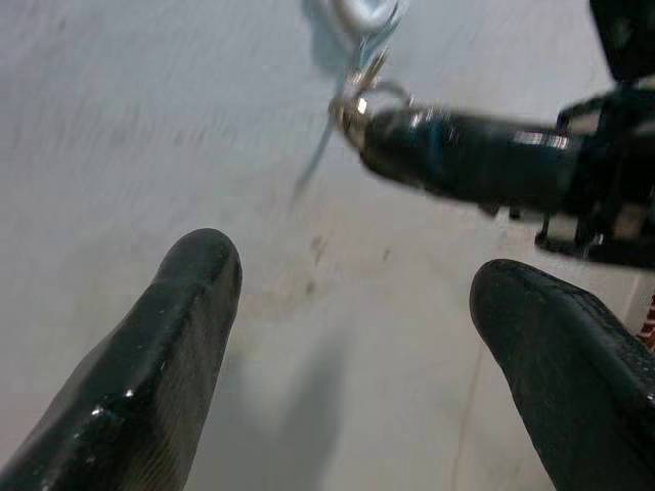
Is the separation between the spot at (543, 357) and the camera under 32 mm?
no
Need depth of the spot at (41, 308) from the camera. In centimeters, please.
16.1 cm
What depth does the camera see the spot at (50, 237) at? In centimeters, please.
15.4 cm
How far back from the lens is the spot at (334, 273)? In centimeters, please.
23.7 cm
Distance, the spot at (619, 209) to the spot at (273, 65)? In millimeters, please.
142 mm
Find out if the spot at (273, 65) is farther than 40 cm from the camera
no
